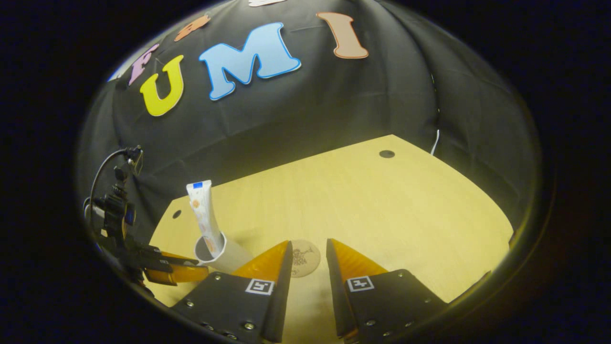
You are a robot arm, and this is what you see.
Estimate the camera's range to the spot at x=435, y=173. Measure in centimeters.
I'd estimate 31.6 centimeters.
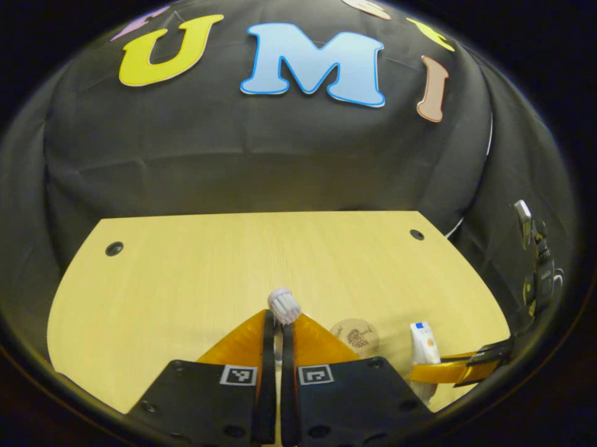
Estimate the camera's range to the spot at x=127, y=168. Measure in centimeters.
I'd estimate 45.2 centimeters.
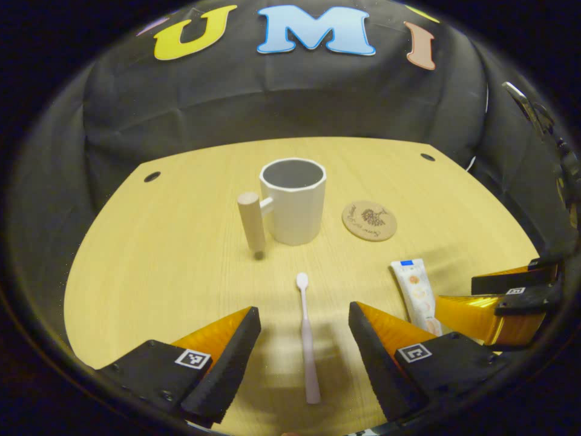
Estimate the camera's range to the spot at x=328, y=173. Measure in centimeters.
I'd estimate 41.5 centimeters.
